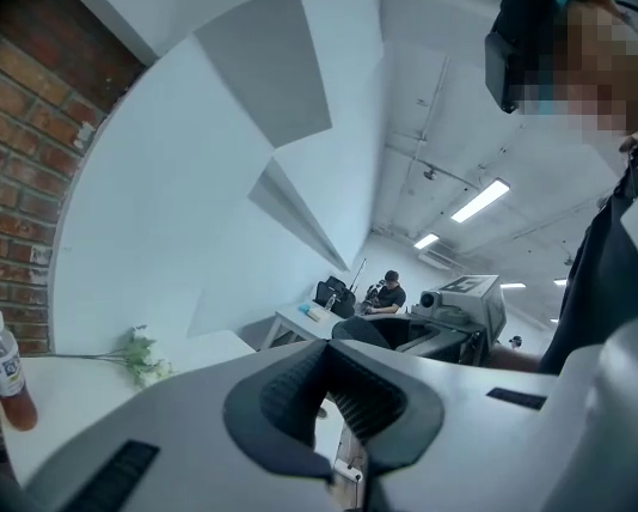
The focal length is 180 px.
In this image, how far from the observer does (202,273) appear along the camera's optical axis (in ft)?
1.511

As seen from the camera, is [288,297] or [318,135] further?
[288,297]

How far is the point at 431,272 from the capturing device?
4.083 m

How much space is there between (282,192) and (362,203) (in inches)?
60.10

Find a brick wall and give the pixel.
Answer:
(2, 186)

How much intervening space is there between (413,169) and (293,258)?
2.172 meters

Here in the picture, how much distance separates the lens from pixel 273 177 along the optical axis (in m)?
0.683

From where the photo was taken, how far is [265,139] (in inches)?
16.08

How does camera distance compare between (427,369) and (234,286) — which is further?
(234,286)

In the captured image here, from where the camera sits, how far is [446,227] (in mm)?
3168

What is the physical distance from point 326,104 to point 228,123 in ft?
0.732

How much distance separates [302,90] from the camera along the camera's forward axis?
0.991ft

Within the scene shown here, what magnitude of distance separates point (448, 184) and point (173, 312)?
306.3 centimetres

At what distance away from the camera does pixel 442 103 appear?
3.704ft

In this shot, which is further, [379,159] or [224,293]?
[379,159]

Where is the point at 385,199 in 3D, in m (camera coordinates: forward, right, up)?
(3.201, 1.245, 1.073)

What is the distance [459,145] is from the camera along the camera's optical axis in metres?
1.420

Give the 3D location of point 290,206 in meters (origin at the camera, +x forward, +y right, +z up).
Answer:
(0.978, -0.156, 0.274)
